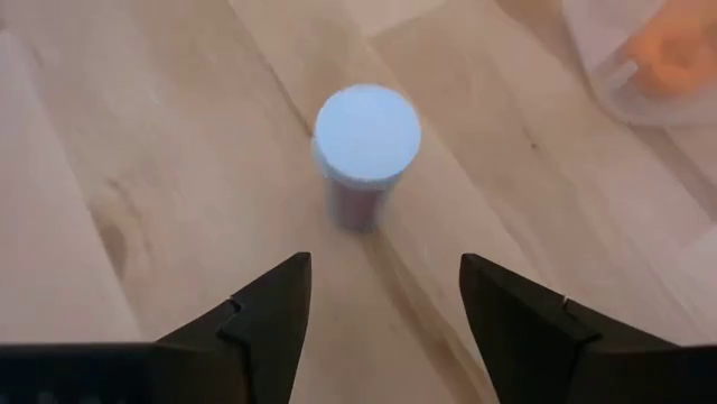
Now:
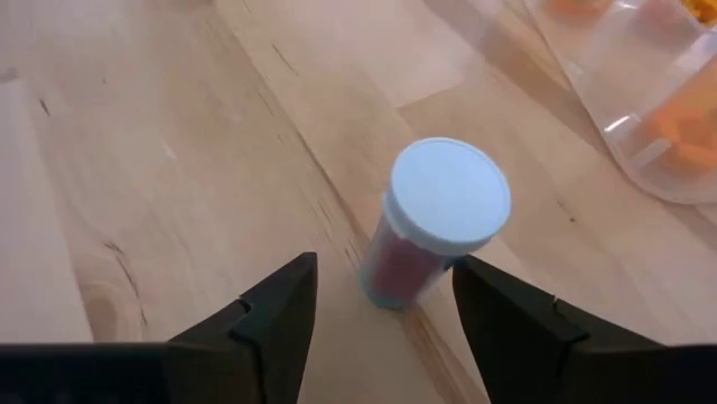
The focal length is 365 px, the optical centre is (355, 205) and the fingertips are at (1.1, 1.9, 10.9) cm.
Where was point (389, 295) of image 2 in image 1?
[348, 221]
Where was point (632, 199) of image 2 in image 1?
[598, 123]
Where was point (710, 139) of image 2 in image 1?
[693, 58]
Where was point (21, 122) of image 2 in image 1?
[21, 75]
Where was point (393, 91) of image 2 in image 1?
[367, 19]
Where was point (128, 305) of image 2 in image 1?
[133, 233]
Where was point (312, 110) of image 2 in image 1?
[284, 45]
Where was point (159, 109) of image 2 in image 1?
[141, 54]
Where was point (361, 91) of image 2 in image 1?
[333, 21]
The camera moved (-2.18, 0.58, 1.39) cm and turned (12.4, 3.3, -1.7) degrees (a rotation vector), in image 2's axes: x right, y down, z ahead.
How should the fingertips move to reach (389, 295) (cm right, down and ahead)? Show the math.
Same point in image 1: (348, 221)
Lens distortion: small
Corrected for the turn = (348, 221) rotated by (-12.4, -3.3, 1.7) degrees = (325, 302)
Shift in x = 325 - 389 = -64 px
Pixels from centre = 325 - 355 = -30 px
Depth = (focal length * move right - pixels from centre * move ahead) / shift = (365 * (-2.18) - (-30) * 1.39) / (-64) = (-795.7 - (-41.7)) / (-64) = -754 / (-64) = 11.8 cm
Right of the camera = (x - centre x) * depth / focal length = (389 - 355) * 11.8 / 365 = 1.1 cm
Down from the camera = (y - centre y) * depth / focal length = (295 - 205) * 11.8 / 365 = 2.9 cm
Offset = (right, down, depth) - fingertips = (1.1, 2.9, 11.8) - (1.1, 1.9, 10.9) = (0.0, 1.0, 0.9) cm
Is that point where the fingertips would close? maybe
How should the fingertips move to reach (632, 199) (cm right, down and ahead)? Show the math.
Same point in image 1: (598, 123)
Lens distortion: small
Corrected for the turn = (598, 123) rotated by (-12.4, -3.3, 1.7) degrees = (565, 211)
Shift in x = 565 - 632 = -67 px
Pixels from centre = 565 - 355 = 210 px
Depth = (focal length * move right - pixels from centre * move ahead) / shift = (365 * (-2.18) - 210 * 1.39) / (-67) = (-795.7 - 291.9) / (-67) = -1087.6 / (-67) = 16.2 cm
Right of the camera = (x - centre x) * depth / focal length = (632 - 355) * 16.2 / 365 = 12.3 cm
Down from the camera = (y - centre y) * depth / focal length = (199 - 205) * 16.2 / 365 = -0.3 cm
Offset = (right, down, depth) - fingertips = (12.3, -0.3, 16.2) - (1.1, 1.9, 10.9) = (11.2, -2.2, 5.3) cm
Is that point where the fingertips would close? no
